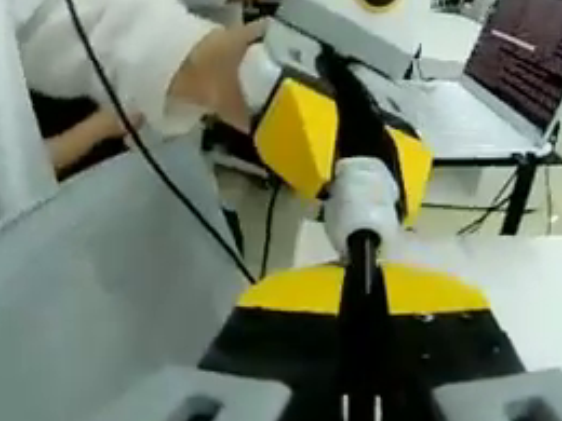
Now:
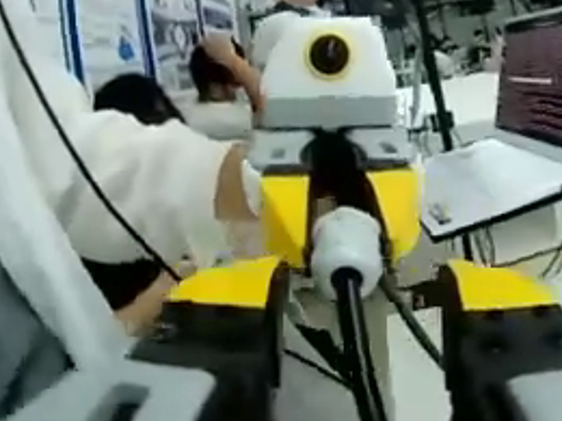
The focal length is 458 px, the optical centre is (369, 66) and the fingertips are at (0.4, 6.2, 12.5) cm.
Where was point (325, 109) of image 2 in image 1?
[345, 33]
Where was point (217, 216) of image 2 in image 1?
[169, 90]
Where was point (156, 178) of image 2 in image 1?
[118, 29]
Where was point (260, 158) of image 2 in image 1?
[278, 53]
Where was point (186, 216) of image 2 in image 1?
[133, 75]
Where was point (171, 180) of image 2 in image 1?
[132, 35]
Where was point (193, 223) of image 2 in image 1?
[137, 84]
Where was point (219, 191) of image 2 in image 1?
[184, 66]
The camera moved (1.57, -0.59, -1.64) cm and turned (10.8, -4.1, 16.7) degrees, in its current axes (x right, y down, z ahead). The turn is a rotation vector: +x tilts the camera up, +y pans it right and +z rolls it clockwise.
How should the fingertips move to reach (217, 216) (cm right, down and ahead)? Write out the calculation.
In image 1: (169, 90)
Lens distortion: too large to triangulate
Estimated depth ~ 32.5 cm
Right of the camera ~ -11.7 cm
Down from the camera ~ 11.6 cm
From the fingertips = (right, down, depth) - fingertips = (-11.7, 11.6, 32.5) - (0.4, 6.2, 12.5) = (-12.1, 5.4, 20.0) cm
Is that point where the fingertips would close? no
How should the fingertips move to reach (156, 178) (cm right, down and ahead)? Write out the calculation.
In image 1: (118, 29)
Lens distortion: too large to triangulate
Estimated depth ~ 33.0 cm
Right of the camera ~ -17.0 cm
Down from the camera ~ 9.0 cm
From the fingertips = (right, down, depth) - fingertips = (-17.0, 9.0, 33.0) - (0.4, 6.2, 12.5) = (-17.4, 2.8, 20.5) cm
Is that point where the fingertips would close? no
